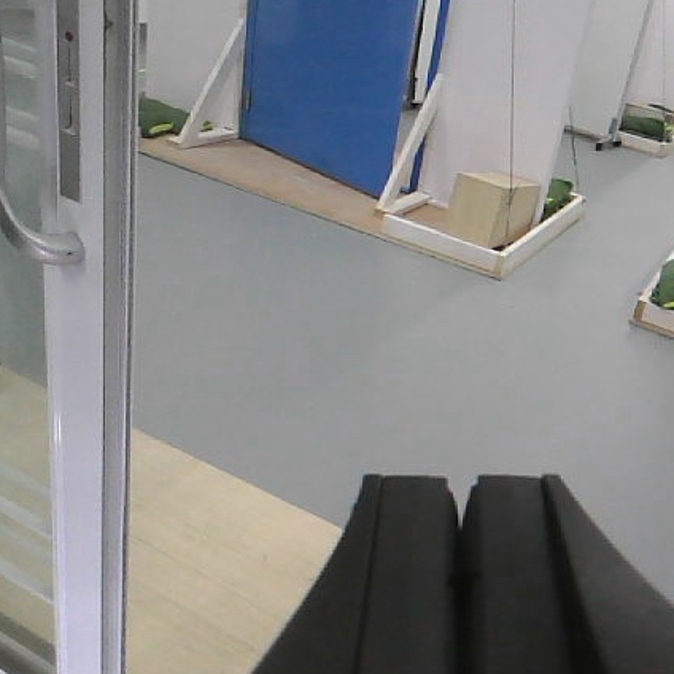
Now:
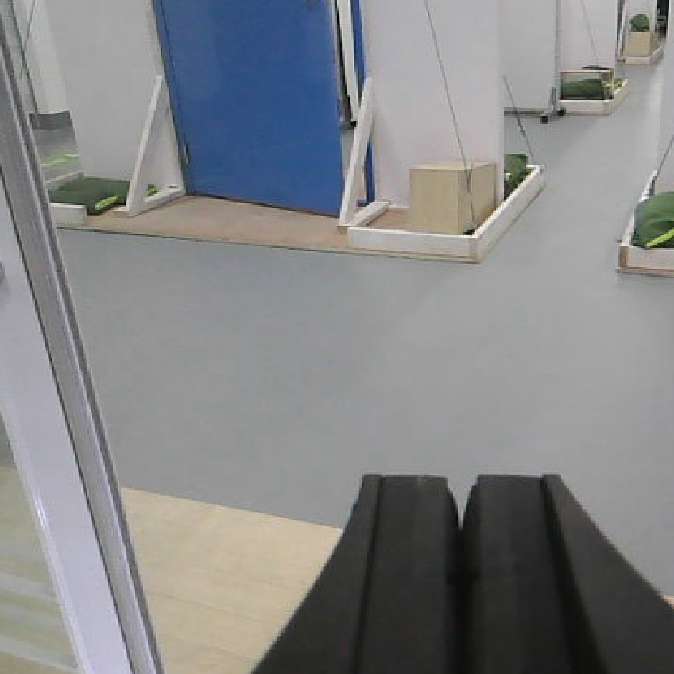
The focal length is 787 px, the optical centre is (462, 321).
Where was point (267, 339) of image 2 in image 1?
[284, 306]
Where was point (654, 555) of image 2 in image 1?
hidden
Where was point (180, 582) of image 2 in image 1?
[153, 528]
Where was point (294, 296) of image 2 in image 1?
[319, 269]
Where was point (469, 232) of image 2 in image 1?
[499, 248]
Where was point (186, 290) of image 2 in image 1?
[218, 237]
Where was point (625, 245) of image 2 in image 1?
[643, 300]
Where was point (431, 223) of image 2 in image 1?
[465, 230]
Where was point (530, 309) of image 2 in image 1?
[538, 339]
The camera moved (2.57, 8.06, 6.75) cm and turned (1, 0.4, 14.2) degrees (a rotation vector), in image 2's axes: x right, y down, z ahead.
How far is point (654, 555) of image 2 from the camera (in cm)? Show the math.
In image 1: hidden, so can't triangulate
Estimated depth ≈ 146.5 cm
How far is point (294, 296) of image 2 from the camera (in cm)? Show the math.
In image 1: (319, 269)
Lens distortion: small
Corrected for the turn = (319, 269) rotated by (-1, -0.4, -14.2) degrees = (307, 320)
Shift in y = 320 - 296 = 24 px
Pixels from centre = 320 - 321 = -1 px
Depth = (focal length × move down - pixels from centre × move ahead) / shift = (787 × 8.06 - (-1) × 6.75) / 24 = (6343.22 - (-6.75)) / 24 = 6349.97 / 24 = 264.6 cm
